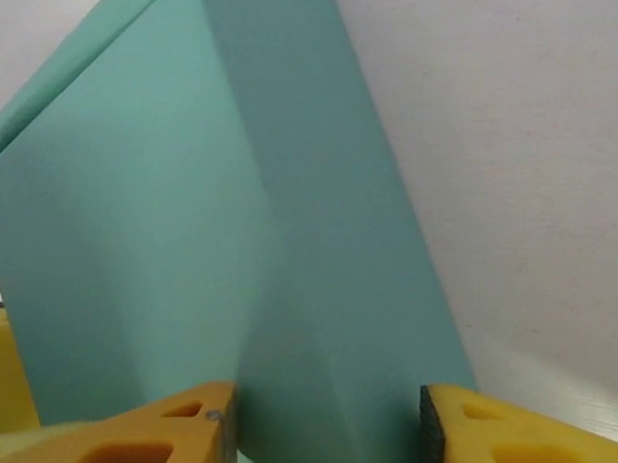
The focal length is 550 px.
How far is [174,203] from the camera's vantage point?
0.323 feet

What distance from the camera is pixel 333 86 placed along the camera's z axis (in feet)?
0.355

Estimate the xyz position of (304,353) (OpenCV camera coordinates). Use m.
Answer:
(-0.001, 0.019, 0.086)

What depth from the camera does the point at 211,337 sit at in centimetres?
9.9

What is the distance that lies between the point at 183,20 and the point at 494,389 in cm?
9.4

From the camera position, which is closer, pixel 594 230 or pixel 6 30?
pixel 594 230

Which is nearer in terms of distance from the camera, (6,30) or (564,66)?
(564,66)

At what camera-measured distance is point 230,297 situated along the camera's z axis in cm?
9.4

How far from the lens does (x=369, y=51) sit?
118mm

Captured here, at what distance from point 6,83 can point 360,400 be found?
21.2 centimetres

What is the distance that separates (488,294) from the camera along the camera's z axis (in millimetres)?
111

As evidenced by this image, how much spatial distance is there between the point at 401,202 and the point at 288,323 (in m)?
0.041

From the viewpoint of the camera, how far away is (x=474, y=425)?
75 mm

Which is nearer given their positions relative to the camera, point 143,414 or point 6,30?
point 143,414

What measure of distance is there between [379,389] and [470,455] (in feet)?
0.078

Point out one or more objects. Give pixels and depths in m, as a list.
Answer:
- paper box [203,196]: 0.094 m

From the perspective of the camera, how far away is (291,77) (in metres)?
0.099

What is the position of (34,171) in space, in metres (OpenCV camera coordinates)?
(-0.063, -0.014, 0.127)
